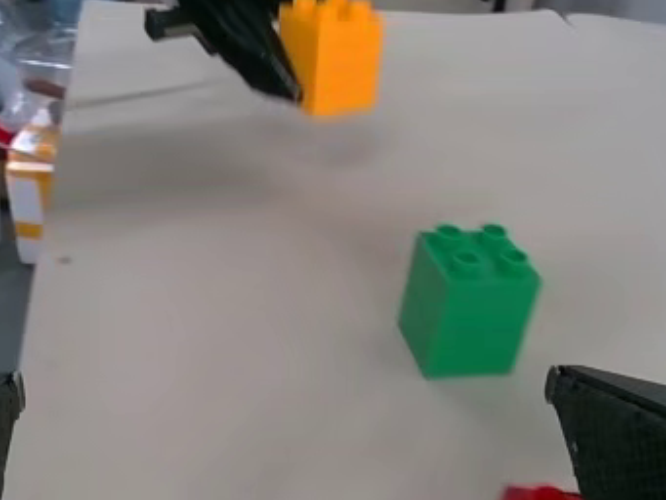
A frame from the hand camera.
Work out how far the point at (649, 454) is from the camera's viewpoint.
[A] 8.2 cm [B] 4.2 cm [C] 2.1 cm
[A]
What depth would a depth sensor at the camera report for the point at (92, 104)?
[A] 151.1 cm [B] 82.5 cm [C] 45.0 cm
[C]
How much deeper does the point at (209, 211) sit in the image than the point at (424, 297)?
[A] 8.4 cm [B] 4.0 cm
[A]
Could you work out the distance between the point at (92, 104) and the point at (649, 454)?
[A] 87.8 cm [B] 42.1 cm
[B]
